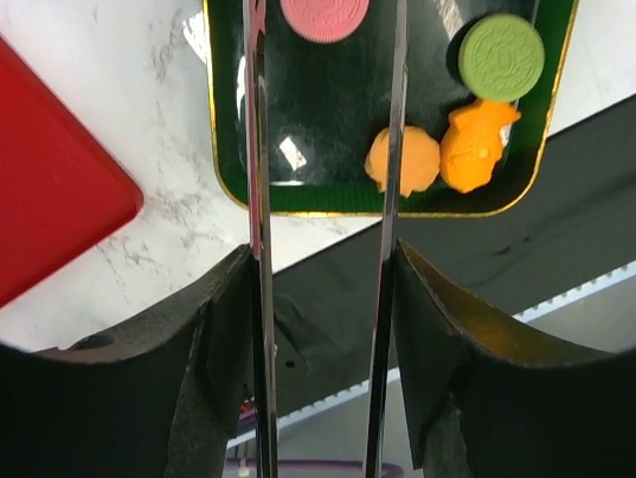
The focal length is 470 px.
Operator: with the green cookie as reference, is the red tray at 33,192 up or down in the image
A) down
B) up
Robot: A
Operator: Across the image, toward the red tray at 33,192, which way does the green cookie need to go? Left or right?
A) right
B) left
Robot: B
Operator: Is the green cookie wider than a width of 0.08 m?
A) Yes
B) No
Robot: B
